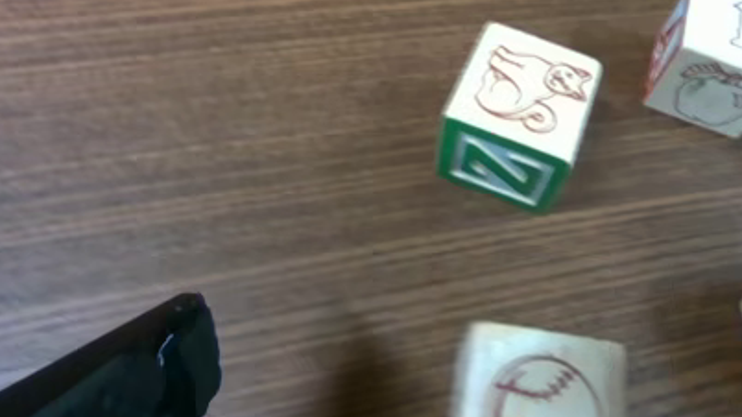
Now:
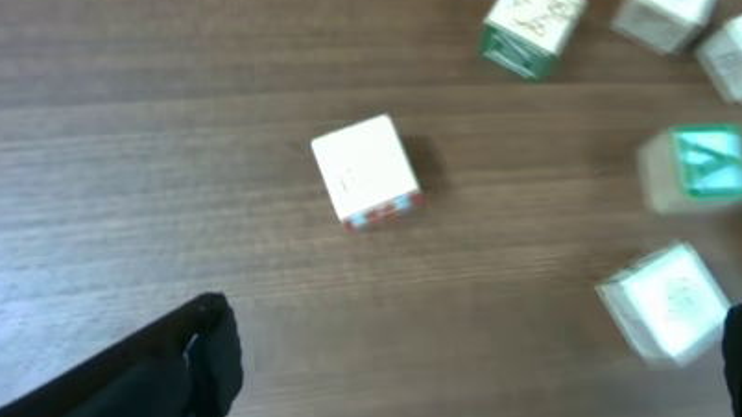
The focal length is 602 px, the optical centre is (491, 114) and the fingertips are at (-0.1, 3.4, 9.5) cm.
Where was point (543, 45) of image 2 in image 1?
[545, 147]
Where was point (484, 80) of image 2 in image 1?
[452, 220]
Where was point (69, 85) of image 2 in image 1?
out of view
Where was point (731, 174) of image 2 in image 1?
out of view
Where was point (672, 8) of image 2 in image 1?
[741, 63]
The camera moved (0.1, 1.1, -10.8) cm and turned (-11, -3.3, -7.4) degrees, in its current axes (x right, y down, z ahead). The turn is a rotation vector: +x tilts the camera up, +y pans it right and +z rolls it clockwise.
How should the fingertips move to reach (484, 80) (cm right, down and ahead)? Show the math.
Same point in image 1: (452, 220)
Lens distortion: small
Corrected for the turn = (452, 220) rotated by (11, 3.3, 7.4) degrees = (481, 100)
Shift in y = 100 − 80 = 20 px
Pixels from centre = 100 − 114 = -14 px
Depth = (focal length × move down − pixels from centre × move ahead) ÷ shift = (602 × 1.1 − (-14) × (-10.8)) ÷ 20 = (662.2 − 151.2) ÷ 20 = 511 ÷ 20 = 25.6 cm
Right of the camera = (x − centre x) × depth ÷ focal length = (484 − 491) × 25.6 ÷ 602 = -0.3 cm
Down from the camera = (y − centre y) × depth ÷ focal length = (80 − 114) × 25.6 ÷ 602 = -1.4 cm
Offset = (right, down, depth) − fingertips = (-0.3, -1.4, 25.6) − (-0.1, 3.4, 9.5) = (-0.2, -4.8, 16.1) cm
Between the fingers? no
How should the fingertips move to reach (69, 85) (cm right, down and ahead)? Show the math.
Same point in image 1: out of view, so can't triangulate
Depth ≈ 23.4 cm
Right of the camera ≈ -16.6 cm
Down from the camera ≈ -1.1 cm
Offset = (right, down, depth) − fingertips = (-16.6, -1.1, 23.4) − (-0.1, 3.4, 9.5) = (-16.5, -4.5, 13.9) cm
Between the fingers? no
